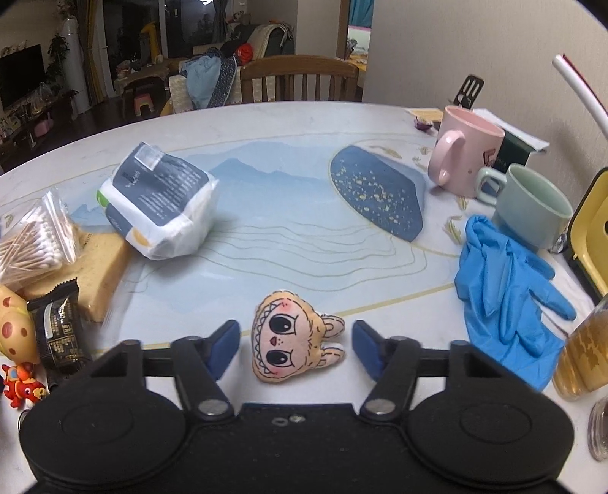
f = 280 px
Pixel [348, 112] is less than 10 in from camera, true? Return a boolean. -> False
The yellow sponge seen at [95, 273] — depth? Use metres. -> The yellow sponge seen at [95, 273] sits about 0.178 m away.
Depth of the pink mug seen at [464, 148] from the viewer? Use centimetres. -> I'd estimate 26.0 cm.
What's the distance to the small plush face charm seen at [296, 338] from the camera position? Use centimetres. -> Roughly 14.5 cm.
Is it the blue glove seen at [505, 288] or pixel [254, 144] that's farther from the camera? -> Pixel [254, 144] is deeper.
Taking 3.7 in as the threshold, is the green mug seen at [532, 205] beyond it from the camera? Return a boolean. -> True
